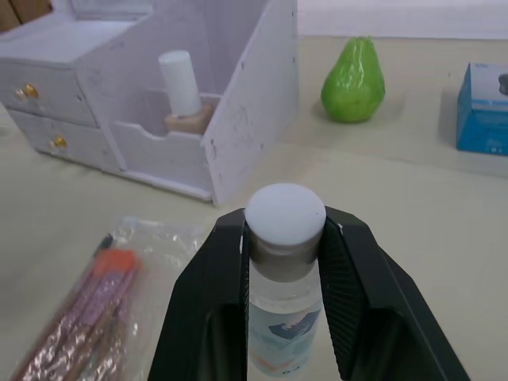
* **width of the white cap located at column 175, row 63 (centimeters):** 2.4
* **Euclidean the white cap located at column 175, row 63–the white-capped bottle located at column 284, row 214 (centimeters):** 18.4
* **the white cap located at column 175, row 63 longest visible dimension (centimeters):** 4.8
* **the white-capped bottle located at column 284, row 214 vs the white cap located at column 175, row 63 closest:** white-capped bottle
